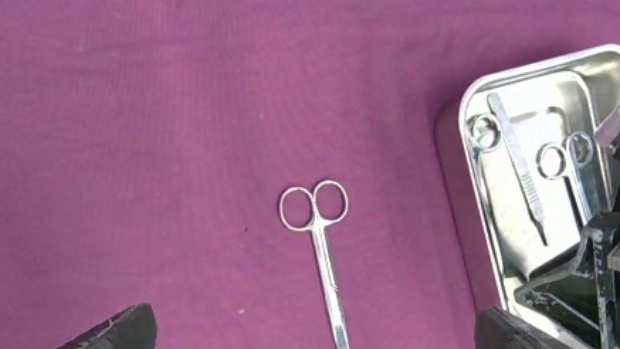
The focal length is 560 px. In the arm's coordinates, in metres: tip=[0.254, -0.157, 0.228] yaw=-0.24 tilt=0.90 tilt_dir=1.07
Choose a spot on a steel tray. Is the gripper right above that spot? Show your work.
Steel tray: at (589, 71)
Where the gripper would land: (216, 278)
Error right in the image: about 0.283 m
Error up in the image: about 0.154 m
Image right, in the arm's axes = (cos(yaw), sin(yaw)) = (cos(-0.24), sin(-0.24)) = (0.971, -0.238)
Image up, in the arm's axes = (-sin(yaw), cos(yaw)) = (0.238, 0.971)
Move = error right * image right + error up * image up = 0.283 * (0.971, -0.238) + 0.154 * (0.238, 0.971) = (0.311, 0.082) m
Goal = tip + move = (0.254, -0.157) + (0.311, 0.082) = (0.565, -0.075) m
Length of the move = sqrt(0.311^2 + 0.082^2) = 0.322 m
Lined up (within 0.02 m)? 0.322 >= 0.02, so no
